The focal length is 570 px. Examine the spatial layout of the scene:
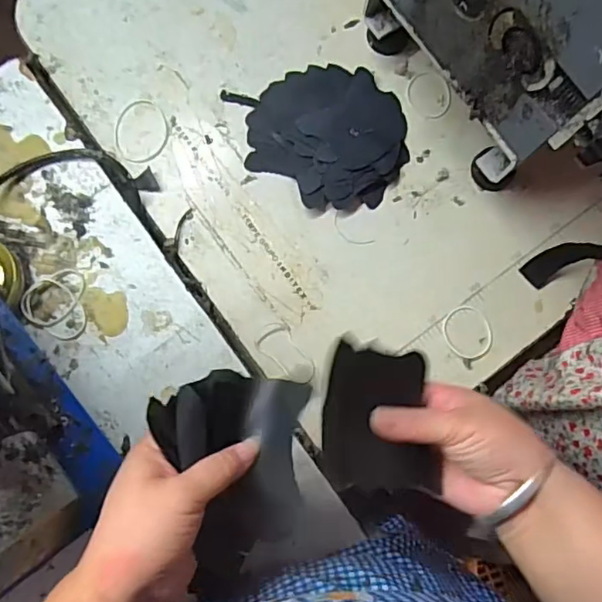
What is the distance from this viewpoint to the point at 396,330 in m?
0.507

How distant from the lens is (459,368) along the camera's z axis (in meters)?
0.504

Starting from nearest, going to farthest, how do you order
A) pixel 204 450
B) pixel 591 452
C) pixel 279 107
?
pixel 204 450
pixel 591 452
pixel 279 107

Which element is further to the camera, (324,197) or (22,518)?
(324,197)

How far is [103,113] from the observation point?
1.711 ft

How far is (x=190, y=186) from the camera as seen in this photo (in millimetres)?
516

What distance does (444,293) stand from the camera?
519 millimetres

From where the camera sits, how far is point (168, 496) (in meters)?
0.309

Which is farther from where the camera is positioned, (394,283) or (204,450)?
(394,283)

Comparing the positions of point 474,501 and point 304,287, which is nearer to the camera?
point 474,501

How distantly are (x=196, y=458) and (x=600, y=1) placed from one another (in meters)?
0.342

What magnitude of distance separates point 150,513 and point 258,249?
10.41 inches

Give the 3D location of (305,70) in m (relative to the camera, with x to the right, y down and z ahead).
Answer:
(0.004, -0.215, 0.538)

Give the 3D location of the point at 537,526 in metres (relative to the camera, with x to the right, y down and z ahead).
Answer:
(0.136, 0.130, 0.323)

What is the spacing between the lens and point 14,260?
460mm

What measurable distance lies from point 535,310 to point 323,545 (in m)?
0.284

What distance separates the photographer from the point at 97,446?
1.351 ft

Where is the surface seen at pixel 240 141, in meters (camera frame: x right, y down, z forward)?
(-0.055, -0.147, 0.527)

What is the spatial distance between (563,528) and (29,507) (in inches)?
11.43

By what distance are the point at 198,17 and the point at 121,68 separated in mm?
88

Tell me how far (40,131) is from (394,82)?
322mm

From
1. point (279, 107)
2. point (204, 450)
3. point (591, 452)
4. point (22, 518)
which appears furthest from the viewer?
point (279, 107)

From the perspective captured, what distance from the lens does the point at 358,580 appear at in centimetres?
38.4
